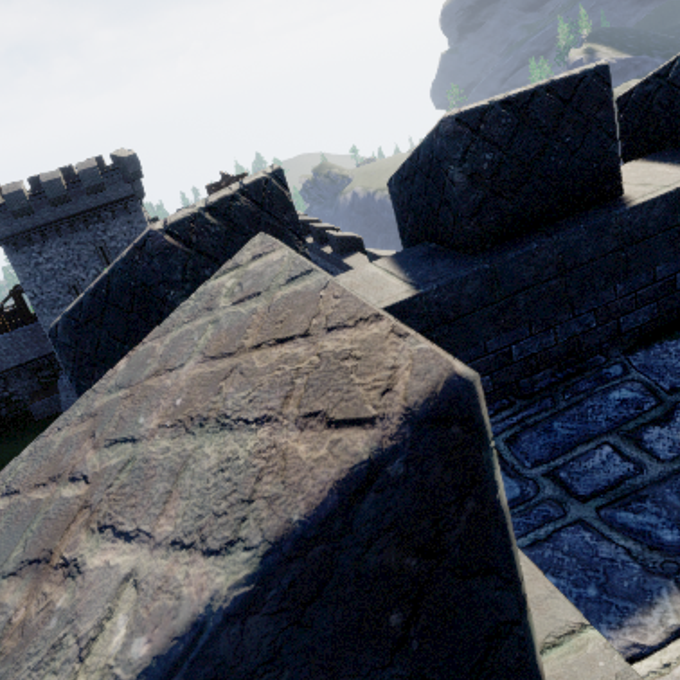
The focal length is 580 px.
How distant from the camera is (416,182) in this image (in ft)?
14.5

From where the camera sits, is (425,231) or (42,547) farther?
(425,231)

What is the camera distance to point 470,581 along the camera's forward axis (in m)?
0.93

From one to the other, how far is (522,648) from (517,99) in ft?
11.9

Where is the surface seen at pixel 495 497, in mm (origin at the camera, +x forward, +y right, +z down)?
(908, 234, 234)

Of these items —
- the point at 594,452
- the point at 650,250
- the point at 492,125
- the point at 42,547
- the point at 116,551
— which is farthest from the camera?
the point at 650,250

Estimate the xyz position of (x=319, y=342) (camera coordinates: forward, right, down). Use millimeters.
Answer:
(1127, -42, 1)

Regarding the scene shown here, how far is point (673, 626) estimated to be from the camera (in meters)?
2.54

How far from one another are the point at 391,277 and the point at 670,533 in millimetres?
2185

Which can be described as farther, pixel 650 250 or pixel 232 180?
pixel 232 180

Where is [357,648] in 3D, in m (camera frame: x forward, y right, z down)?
(0.89, 0.02, 0.45)

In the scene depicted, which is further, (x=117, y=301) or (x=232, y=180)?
(x=232, y=180)

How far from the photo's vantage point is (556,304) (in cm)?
414

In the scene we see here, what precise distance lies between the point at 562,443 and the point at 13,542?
3.13 meters

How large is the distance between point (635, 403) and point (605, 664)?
8.99 ft

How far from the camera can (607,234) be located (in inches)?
161

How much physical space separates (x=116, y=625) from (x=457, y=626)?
20.9 inches

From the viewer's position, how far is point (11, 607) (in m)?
1.18

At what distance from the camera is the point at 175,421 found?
1.30 m

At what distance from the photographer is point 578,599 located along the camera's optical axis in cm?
275

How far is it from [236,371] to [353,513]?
0.55m

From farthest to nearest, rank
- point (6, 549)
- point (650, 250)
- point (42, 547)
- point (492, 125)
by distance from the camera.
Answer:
point (650, 250) > point (492, 125) > point (6, 549) > point (42, 547)

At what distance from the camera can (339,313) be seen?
3.80 feet
